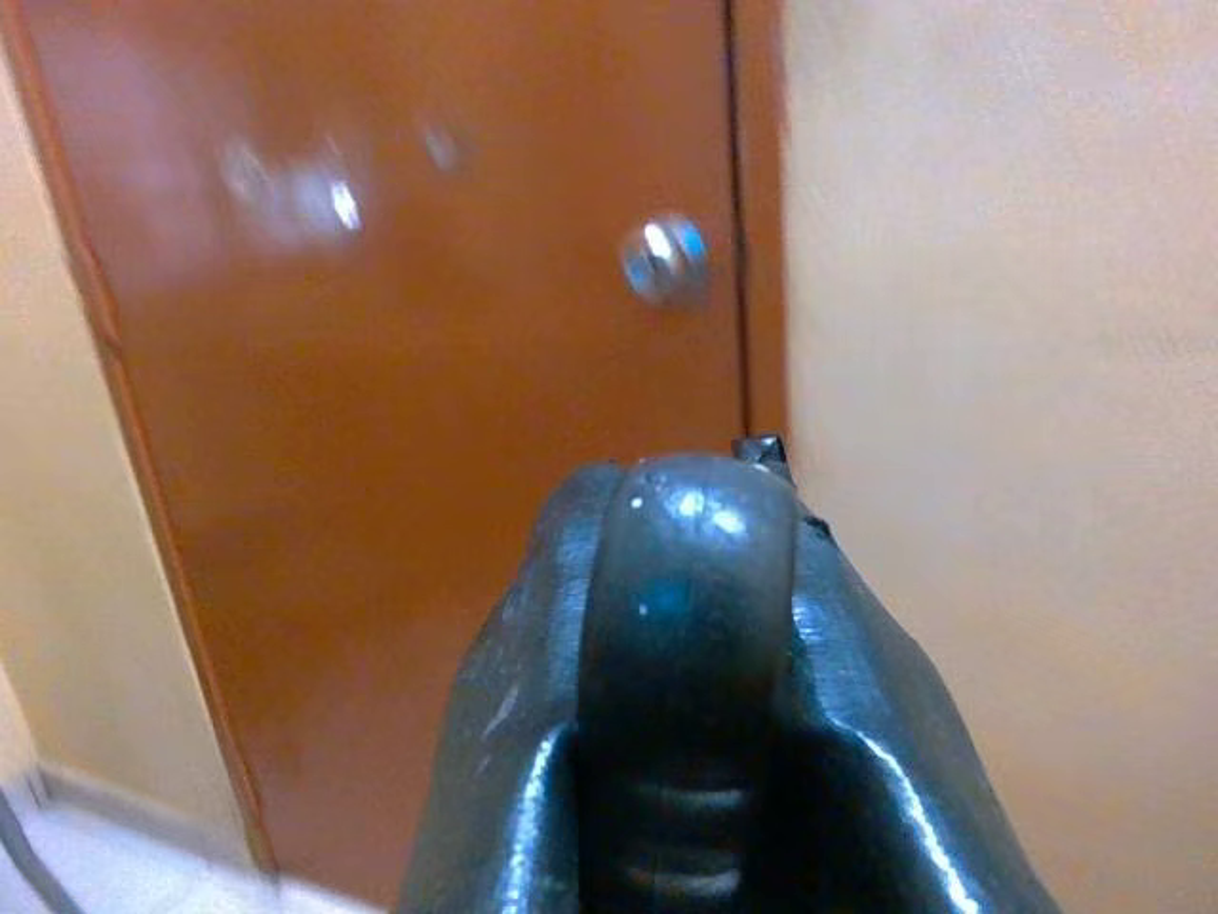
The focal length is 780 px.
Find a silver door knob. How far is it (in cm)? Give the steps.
Position in the image: (667, 267)
Endpoints: (664, 216), (664, 303)
Size in the image = 303 - 216 = 87 px
Real size ~ 6.7 cm
Depth = focal length * real size / size in the image = 780 * 6.7 / 87 = 60.1 cm
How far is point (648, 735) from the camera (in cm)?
5.8
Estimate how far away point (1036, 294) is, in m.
0.511
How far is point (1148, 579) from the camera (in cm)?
53.9
